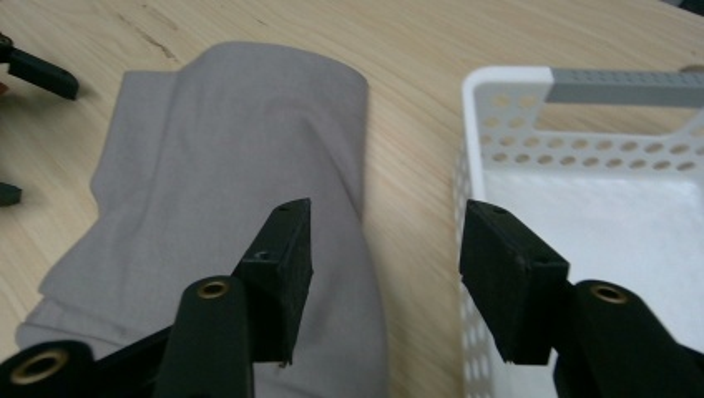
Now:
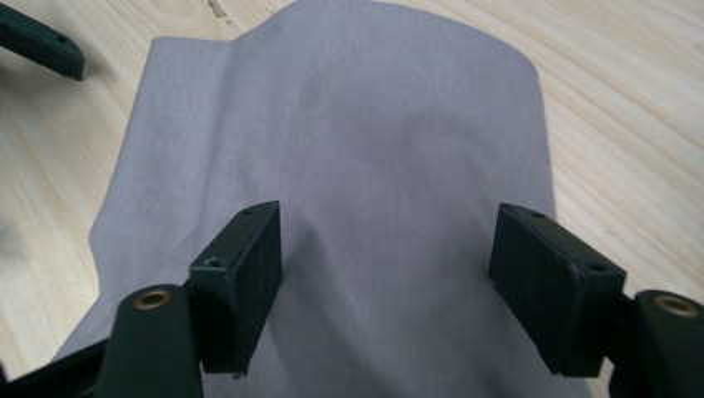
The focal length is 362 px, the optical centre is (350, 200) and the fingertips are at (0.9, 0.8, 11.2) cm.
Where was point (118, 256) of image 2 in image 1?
[109, 191]
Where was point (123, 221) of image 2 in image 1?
[111, 173]
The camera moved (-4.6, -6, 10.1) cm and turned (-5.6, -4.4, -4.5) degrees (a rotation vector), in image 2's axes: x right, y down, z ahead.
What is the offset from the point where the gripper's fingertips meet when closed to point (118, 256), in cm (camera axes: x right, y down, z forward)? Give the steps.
Same point in image 1: (109, 191)
Lens distortion: small
Corrected for the turn = (109, 191) rotated by (5.6, 4.4, 4.5) degrees = (148, 139)
Shift in y = 139 - 256 = -117 px
Pixels from centre = 139 - 200 = -61 px
Depth = (focal length · move down - pixels from centre · move ahead) / shift = (362 · (-6) - (-61) · 10.1) / (-117) = (-2172 - (-616.1)) / (-117) = -1555.9 / (-117) = 13.3 cm
Right of the camera = (x - centre x) · depth / focal length = (118 - 350) · 13.3 / 362 = -8.5 cm
Down from the camera = (y - centre y) · depth / focal length = (256 - 200) · 13.3 / 362 = 2.1 cm
Offset = (right, down, depth) - fingertips = (-8.5, 2.1, 13.3) - (0.9, 0.8, 11.2) = (-9.4, 1.3, 2.1) cm
Between the fingers? no
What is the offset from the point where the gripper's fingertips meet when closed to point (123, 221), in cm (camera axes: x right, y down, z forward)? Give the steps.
Same point in image 1: (111, 173)
Lens distortion: small
Corrected for the turn = (111, 173) rotated by (5.6, 4.4, 4.5) degrees = (150, 122)
Shift in y = 122 - 221 = -99 px
Pixels from centre = 122 - 200 = -78 px
Depth = (focal length · move down - pixels from centre · move ahead) / shift = (362 · (-6) - (-78) · 10.1) / (-99) = (-2172 - (-787.8)) / (-99) = -1384.2 / (-99) = 14.0 cm
Right of the camera = (x - centre x) · depth / focal length = (123 - 350) · 14.0 / 362 = -8.8 cm
Down from the camera = (y - centre y) · depth / focal length = (221 - 200) · 14.0 / 362 = 0.8 cm
Offset = (right, down, depth) - fingertips = (-8.8, 0.8, 14.0) - (0.9, 0.8, 11.2) = (-9.7, 0.0, 2.8) cm
Between the fingers? no
